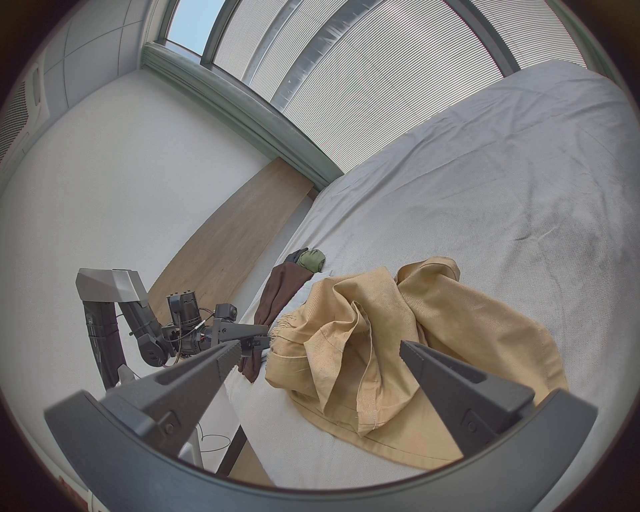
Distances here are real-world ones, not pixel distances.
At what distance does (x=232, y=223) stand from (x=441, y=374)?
1109mm

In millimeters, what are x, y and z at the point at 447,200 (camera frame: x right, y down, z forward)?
(261, -114, 293)

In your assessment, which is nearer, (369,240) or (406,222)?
(406,222)

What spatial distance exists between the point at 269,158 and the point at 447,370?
5.305 ft

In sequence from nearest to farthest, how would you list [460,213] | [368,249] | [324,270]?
[460,213]
[368,249]
[324,270]

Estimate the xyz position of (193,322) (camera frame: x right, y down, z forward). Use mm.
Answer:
(-208, 109, 237)

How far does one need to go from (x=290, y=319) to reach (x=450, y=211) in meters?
0.356

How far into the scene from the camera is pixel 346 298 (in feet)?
0.830

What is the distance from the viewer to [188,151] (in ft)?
3.022

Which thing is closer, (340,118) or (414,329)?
(414,329)

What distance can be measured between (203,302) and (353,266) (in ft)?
2.611

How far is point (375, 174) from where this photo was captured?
0.713m

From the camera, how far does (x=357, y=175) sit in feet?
3.046

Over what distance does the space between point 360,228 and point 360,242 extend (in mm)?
66

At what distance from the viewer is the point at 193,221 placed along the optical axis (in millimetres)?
876

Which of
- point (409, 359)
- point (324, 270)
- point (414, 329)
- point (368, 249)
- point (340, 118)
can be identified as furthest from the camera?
point (340, 118)

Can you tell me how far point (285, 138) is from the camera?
1.111 meters

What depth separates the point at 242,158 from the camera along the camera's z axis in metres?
1.176

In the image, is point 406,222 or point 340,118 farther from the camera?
point 340,118

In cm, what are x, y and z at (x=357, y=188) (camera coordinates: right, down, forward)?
(17.8, -31.8, 77.1)

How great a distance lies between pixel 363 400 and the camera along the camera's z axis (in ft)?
0.517

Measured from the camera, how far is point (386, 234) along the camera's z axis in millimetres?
391

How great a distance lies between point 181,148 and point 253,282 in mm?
1094
